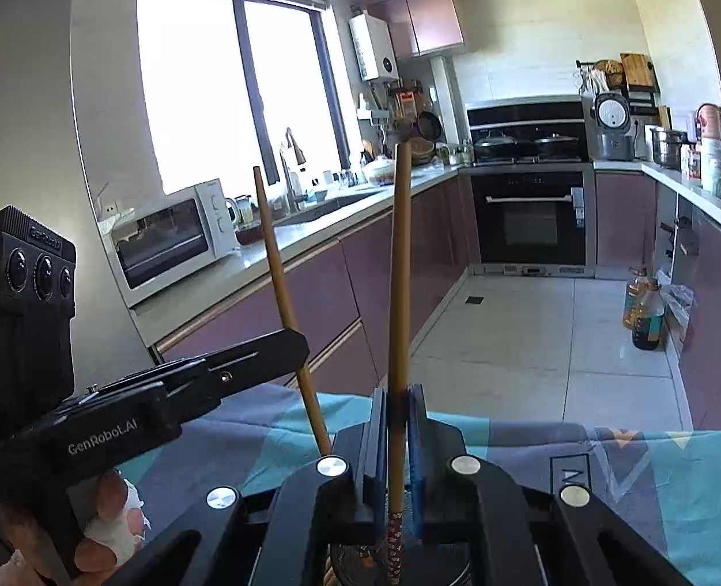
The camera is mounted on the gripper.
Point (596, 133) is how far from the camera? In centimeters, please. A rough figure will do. 179 cm
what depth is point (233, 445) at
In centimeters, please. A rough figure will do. 36 cm
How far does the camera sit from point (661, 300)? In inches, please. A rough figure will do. 45 in
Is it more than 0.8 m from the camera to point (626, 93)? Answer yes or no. Yes
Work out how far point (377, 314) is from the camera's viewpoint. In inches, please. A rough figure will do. 53 in
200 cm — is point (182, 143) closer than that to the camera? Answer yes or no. Yes
